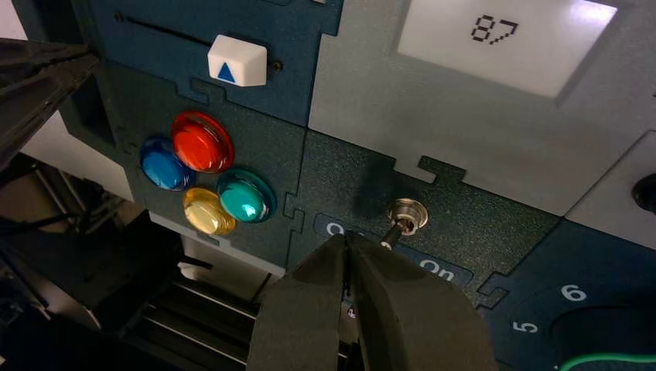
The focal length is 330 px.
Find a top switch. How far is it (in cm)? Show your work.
Location: (235, 57)
Endpoints: (208, 54), (265, 70)
Span in the image = sqrt((265 - 208)**2 + (70 - 54)**2) = 59 px
Real span ~ 2.0 cm
Distance from the camera = focal length * real span / span in the image = 330 * 2.0 / 59 = 11.2 cm
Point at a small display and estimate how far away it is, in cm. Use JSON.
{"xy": [517, 42], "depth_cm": 9.3}
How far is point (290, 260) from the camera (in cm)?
19.2
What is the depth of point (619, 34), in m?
0.084
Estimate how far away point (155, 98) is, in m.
0.155
